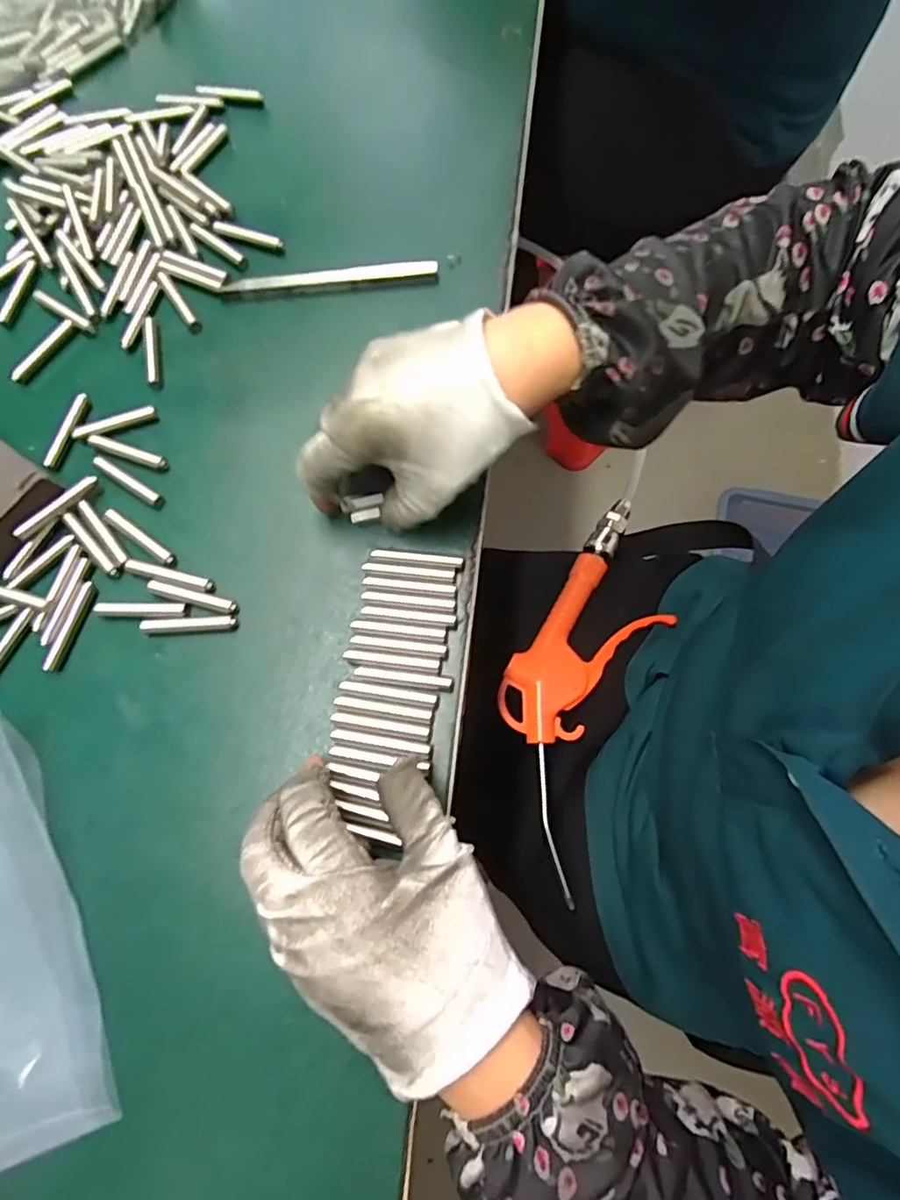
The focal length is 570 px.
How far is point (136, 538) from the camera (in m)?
0.308
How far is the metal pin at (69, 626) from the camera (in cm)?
29.7
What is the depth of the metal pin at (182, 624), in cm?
29.7
